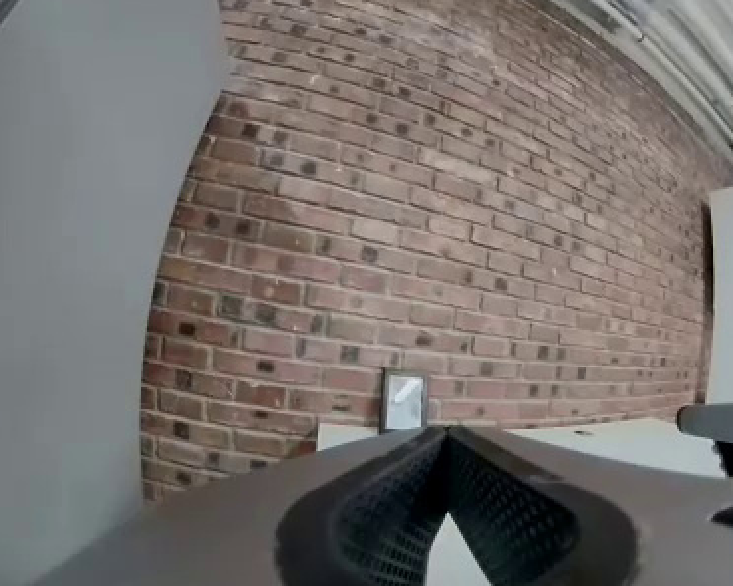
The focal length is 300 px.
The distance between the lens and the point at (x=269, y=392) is 26.0 in.
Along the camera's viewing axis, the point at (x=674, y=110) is 36.8 in out.
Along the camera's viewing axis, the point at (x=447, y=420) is 28.0 in out.
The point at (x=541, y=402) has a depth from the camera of 29.5 in.
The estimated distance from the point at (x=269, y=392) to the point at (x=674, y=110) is 88.0 in.
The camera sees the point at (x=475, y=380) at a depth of 28.5 in.
